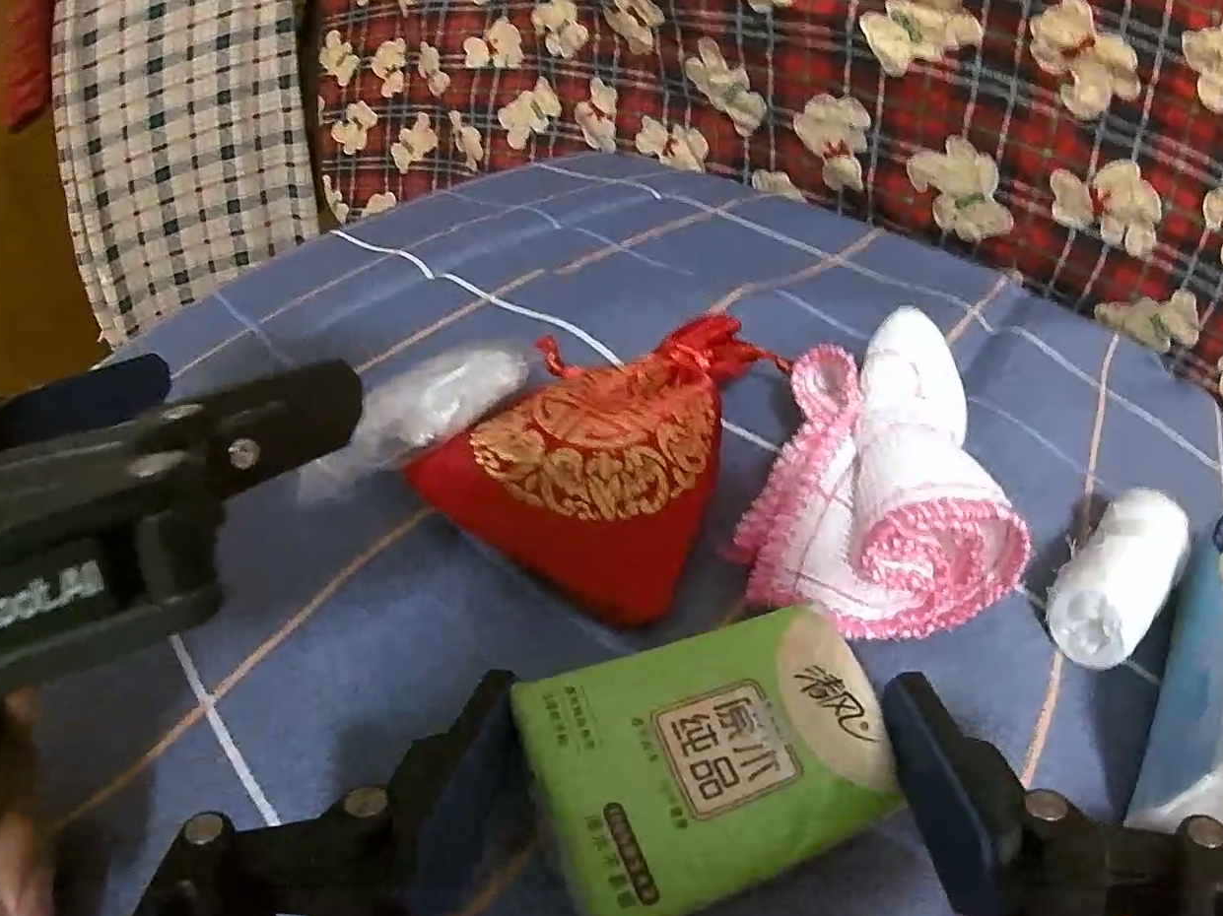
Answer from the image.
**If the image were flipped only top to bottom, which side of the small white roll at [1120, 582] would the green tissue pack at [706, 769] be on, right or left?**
Left

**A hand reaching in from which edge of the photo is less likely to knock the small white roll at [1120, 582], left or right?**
Left

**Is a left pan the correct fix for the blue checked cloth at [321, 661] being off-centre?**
Yes

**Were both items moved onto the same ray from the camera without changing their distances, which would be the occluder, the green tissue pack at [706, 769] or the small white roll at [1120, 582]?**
The green tissue pack

